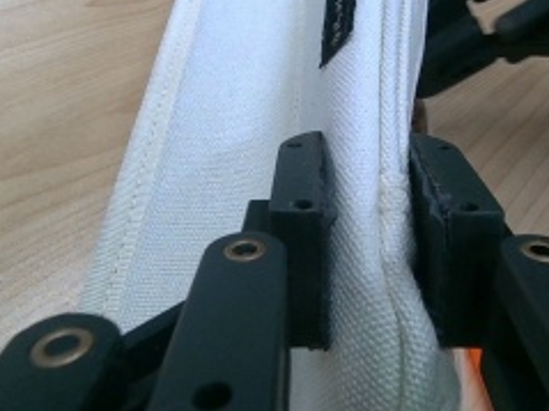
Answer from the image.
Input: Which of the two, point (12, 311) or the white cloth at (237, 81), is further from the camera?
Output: The white cloth at (237, 81), it's more distant.
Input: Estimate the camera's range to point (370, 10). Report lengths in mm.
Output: 134 millimeters.
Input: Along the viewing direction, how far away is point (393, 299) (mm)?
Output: The depth is 87 millimeters.
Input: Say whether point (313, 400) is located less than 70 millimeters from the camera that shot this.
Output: Nope
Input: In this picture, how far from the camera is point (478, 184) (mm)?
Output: 87 millimeters.
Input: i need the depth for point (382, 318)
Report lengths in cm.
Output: It's about 9 centimeters away.
